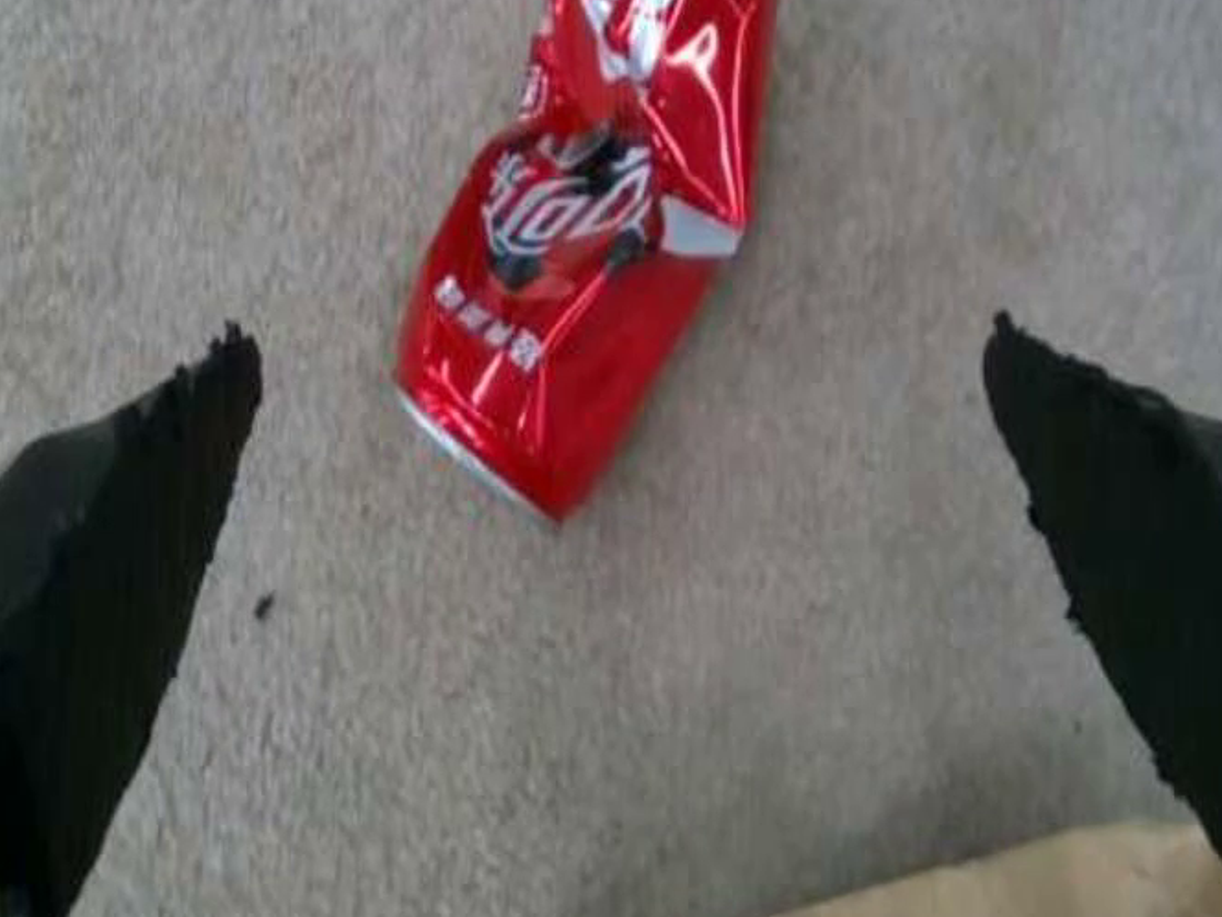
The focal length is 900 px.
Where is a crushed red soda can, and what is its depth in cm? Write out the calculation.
Location: (595, 218)
Edge pixels: (494, 138), (734, 248)
Apparent span = sqrt((734 - 494)^2 + (248 - 138)^2) = 264 px
Real span: about 6.2 cm
Depth = focal length * real span / apparent span = 900 * 6.2 / 264 = 21.1 cm
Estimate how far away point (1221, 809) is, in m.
0.086
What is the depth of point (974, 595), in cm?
21.7
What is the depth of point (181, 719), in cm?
23.1
